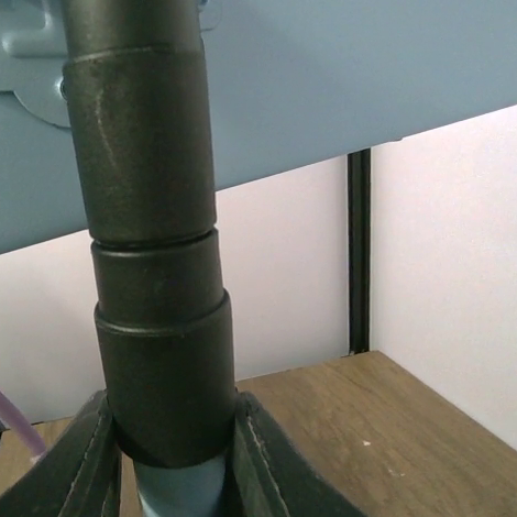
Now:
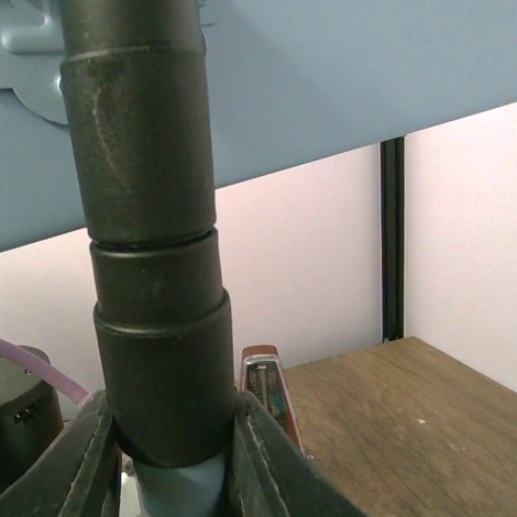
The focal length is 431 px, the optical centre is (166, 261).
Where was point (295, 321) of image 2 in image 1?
[257, 331]
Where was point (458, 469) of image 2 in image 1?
[391, 496]
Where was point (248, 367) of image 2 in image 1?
hidden
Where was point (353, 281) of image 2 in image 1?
[319, 291]
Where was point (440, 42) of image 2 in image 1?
hidden
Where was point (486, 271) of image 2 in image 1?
[444, 290]
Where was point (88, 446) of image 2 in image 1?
on the gripper
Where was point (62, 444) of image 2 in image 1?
on the gripper
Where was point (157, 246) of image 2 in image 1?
moved
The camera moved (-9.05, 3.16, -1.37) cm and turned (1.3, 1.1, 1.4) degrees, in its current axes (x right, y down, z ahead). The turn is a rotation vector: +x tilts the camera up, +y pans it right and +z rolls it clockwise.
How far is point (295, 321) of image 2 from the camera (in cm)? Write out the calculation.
In image 1: (257, 331)
Lens distortion: small
Corrected for the turn = (257, 331) rotated by (-1.3, -1.1, -1.4) degrees = (251, 339)
Shift in x = 251 - 295 = -44 px
Pixels from centre = 251 - 166 = 85 px
Depth = (focal length * move right - pixels from centre * move ahead) / shift = (431 * (-9.05) - 85 * (-1.37)) / (-44) = (-3900.55 - (-116.45)) / (-44) = -3784.1 / (-44) = 86.0 cm
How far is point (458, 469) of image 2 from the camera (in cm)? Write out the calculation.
In image 1: (391, 496)
Lens distortion: small
Corrected for the turn = (391, 496) rotated by (-1.3, -1.1, -1.4) degrees = (389, 501)
Shift in x = 389 - 458 = -69 px
Pixels from centre = 389 - 166 = 223 px
Depth = (focal length * move right - pixels from centre * move ahead) / shift = (431 * (-9.05) - 223 * (-1.37)) / (-69) = (-3900.55 - (-305.51)) / (-69) = -3595.04 / (-69) = 52.1 cm
